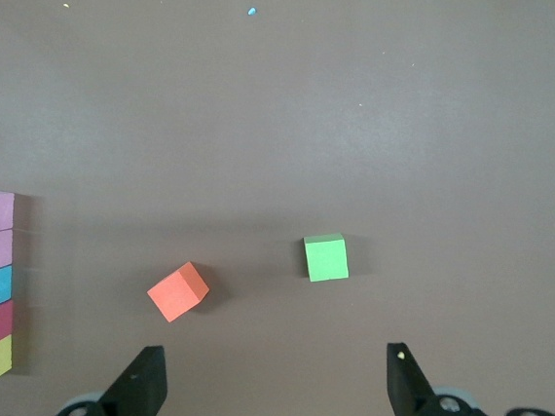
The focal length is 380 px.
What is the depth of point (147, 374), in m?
0.13
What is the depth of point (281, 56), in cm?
58.5
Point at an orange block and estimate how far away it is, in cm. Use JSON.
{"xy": [184, 288], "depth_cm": 57.8}
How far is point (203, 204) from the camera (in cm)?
61.5
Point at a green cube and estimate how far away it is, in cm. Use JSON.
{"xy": [326, 258], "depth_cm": 56.3}
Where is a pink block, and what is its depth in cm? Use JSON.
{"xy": [0, 240], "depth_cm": 59.7}
